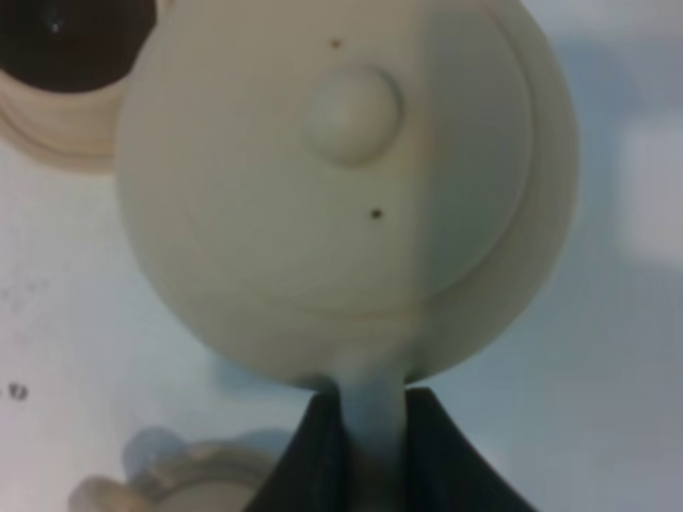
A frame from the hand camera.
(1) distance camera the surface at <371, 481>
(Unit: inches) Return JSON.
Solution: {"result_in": 4.0}
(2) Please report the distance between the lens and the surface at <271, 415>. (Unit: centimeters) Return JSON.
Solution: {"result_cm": 21.7}
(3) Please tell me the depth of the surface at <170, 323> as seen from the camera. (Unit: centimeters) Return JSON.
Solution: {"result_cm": 21.4}
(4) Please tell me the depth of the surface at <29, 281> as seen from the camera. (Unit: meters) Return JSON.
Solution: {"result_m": 0.208}
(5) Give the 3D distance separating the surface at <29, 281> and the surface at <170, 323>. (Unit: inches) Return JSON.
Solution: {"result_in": 1.8}
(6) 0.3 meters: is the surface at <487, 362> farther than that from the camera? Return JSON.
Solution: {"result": false}
